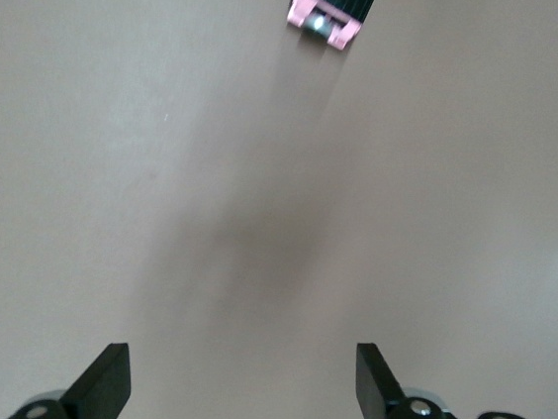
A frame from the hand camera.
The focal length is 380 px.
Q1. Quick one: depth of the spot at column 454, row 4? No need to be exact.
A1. 0.31 m or so.

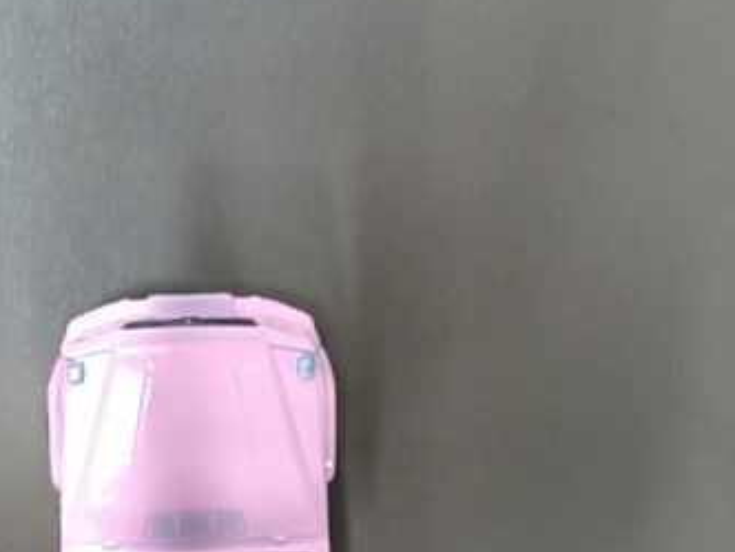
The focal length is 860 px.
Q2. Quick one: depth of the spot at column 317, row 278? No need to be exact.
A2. 0.17 m or so.

